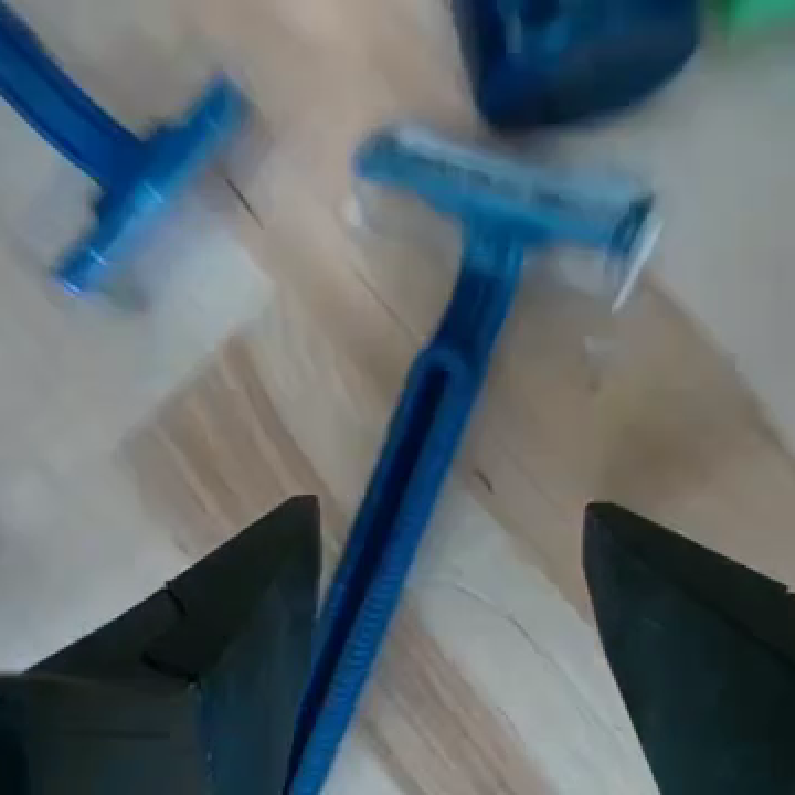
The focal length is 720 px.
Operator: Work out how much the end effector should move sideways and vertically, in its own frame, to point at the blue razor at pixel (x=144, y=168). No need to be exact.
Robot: 0.05 metres left, then 0.05 metres up
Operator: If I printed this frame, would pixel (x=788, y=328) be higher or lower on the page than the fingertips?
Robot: higher
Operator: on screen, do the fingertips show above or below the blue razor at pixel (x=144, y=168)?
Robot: below
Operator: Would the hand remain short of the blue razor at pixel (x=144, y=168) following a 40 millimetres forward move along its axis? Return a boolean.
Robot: false
